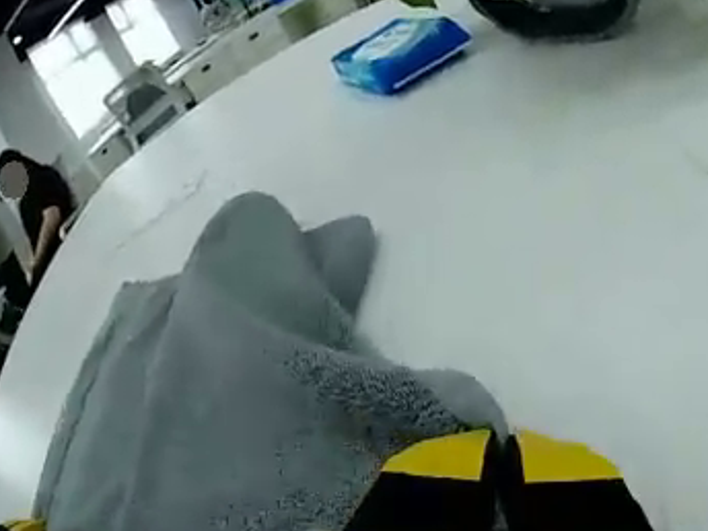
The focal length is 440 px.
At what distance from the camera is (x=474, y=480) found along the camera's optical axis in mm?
82

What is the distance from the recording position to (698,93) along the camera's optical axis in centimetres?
19.6

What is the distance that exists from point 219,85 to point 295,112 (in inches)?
91.01

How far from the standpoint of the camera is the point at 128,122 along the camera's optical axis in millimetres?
2506

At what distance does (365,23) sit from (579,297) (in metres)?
0.746

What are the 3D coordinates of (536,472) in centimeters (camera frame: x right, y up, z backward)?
(3.7, -4.7, -8.3)

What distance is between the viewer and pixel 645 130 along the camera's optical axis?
203mm

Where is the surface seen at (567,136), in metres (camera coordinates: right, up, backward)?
(0.129, 0.080, -0.236)

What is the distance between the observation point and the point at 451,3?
583 millimetres

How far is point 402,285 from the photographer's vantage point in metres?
0.229

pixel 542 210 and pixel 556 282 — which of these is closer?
pixel 556 282

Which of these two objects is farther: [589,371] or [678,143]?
[678,143]

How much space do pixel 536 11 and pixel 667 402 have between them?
1.186 ft

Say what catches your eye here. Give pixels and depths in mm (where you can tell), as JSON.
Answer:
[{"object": "towel", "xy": [229, 383]}, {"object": "blue flat pack", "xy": [400, 52], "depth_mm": 392}]

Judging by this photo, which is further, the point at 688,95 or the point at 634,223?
the point at 688,95

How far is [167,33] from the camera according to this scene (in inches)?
215.76

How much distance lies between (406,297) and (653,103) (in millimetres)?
199

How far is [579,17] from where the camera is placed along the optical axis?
11.73 inches
